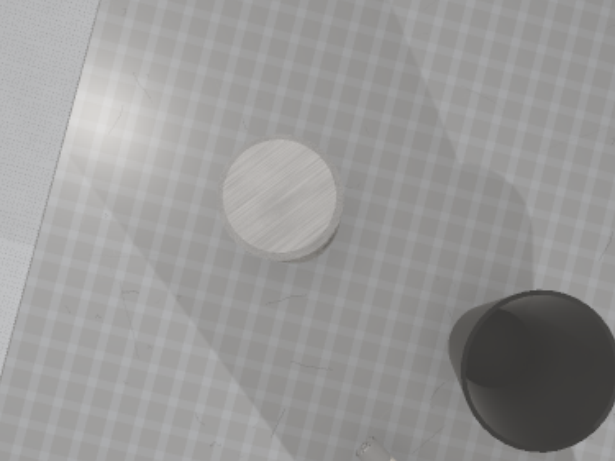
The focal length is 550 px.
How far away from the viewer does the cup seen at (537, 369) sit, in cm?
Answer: 37.6
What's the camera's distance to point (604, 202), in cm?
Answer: 39.9
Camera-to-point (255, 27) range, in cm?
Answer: 41.8
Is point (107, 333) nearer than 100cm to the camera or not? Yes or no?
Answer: yes
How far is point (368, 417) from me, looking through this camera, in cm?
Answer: 39.4
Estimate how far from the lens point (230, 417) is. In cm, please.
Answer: 39.8
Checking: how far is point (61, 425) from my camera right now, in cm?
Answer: 40.3
